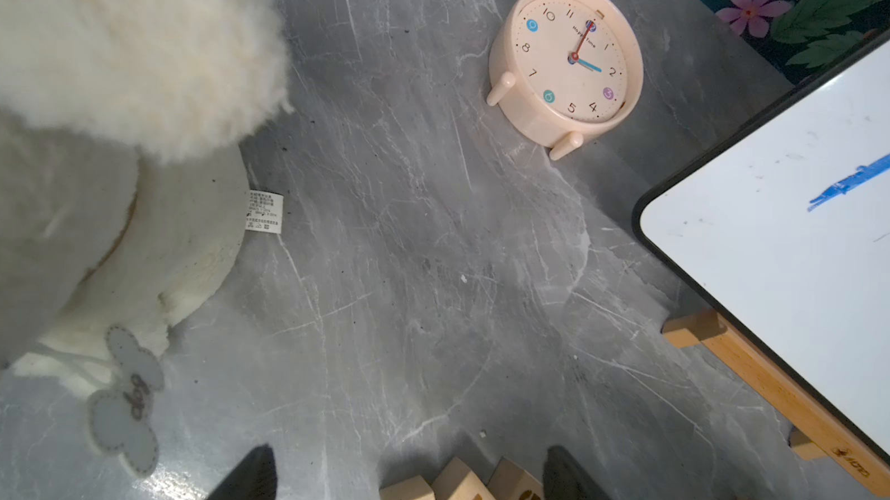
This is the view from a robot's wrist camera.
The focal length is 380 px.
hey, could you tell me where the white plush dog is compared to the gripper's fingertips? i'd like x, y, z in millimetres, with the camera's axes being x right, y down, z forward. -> (-55, -83, -31)
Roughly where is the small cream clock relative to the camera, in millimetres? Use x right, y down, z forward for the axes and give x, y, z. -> (121, -149, 304)
